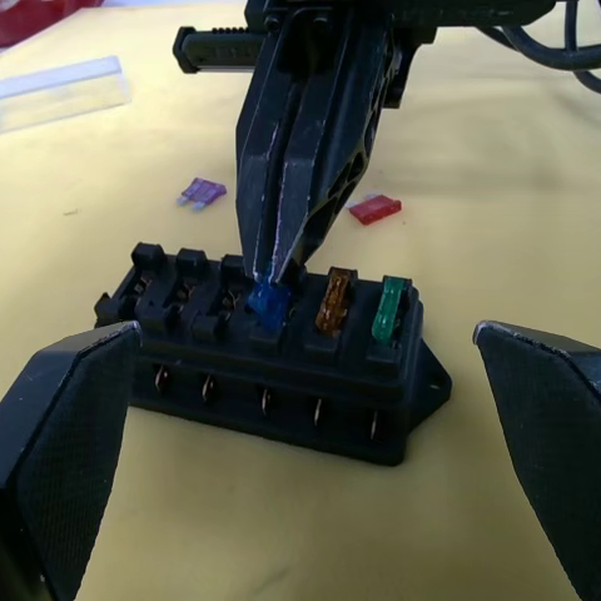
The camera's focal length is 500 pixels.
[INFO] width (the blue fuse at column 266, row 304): 0.01 metres
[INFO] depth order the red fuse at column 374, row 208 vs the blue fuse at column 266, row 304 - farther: the red fuse
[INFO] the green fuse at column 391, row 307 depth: 0.13 metres
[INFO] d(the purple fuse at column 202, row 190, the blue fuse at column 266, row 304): 0.13 metres
